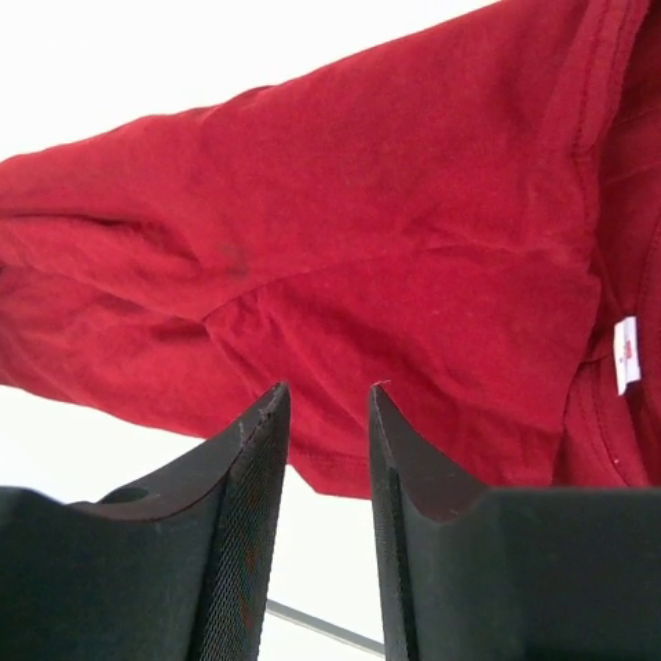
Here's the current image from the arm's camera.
Q1. Compute the depth of the shirt located at 378,234 in camera coordinates.
a) 24 cm b) 42 cm
A1. a

Q2. how far sideways is the shirt located at 378,234 from the tool tip
Round it.
A2. Right: 2 cm.

